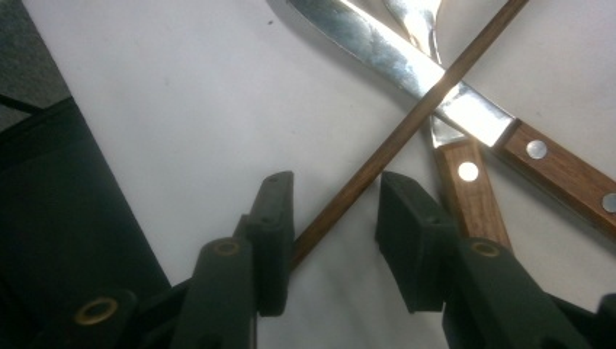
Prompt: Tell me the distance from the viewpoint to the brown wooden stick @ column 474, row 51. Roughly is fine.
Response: approx. 11 centimetres

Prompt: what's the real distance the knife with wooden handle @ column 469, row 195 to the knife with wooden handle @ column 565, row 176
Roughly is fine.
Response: approx. 3 centimetres

